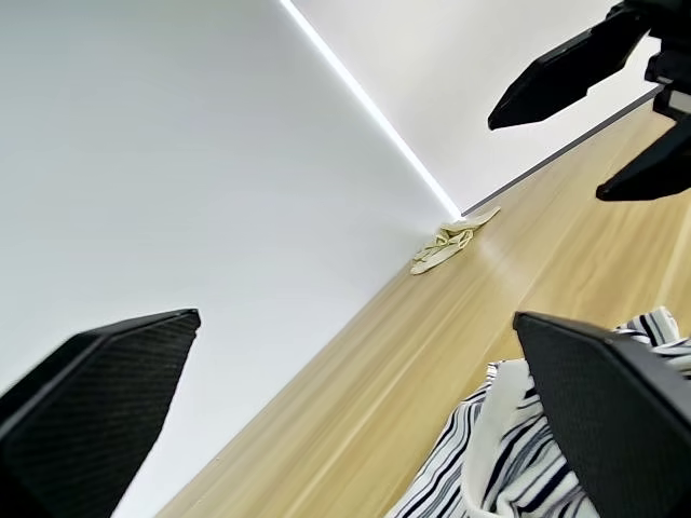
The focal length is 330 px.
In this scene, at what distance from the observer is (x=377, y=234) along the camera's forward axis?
0.96m

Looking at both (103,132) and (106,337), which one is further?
(103,132)

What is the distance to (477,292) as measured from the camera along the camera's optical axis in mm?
467

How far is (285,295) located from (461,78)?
0.73 meters

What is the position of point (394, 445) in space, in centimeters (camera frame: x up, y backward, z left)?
(-15.5, -31.3, -4.2)

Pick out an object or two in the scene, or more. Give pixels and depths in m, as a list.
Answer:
- plain white wall (163, 161): 0.744 m
- small pale cloth (450, 240): 0.775 m

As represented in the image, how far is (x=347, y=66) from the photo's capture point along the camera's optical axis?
1.02m

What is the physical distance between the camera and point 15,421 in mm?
44

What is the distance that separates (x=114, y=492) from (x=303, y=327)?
755 mm

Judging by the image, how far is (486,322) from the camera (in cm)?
38.4

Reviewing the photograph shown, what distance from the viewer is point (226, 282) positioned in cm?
75.1

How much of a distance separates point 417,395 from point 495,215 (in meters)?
0.54

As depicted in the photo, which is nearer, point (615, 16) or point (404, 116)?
point (615, 16)

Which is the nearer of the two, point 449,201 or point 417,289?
point 417,289

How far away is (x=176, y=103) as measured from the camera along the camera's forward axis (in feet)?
2.57

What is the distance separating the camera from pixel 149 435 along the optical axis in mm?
72

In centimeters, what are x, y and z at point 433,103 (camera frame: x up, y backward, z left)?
(51.8, -93.9, -23.7)

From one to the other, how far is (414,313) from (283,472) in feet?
1.04
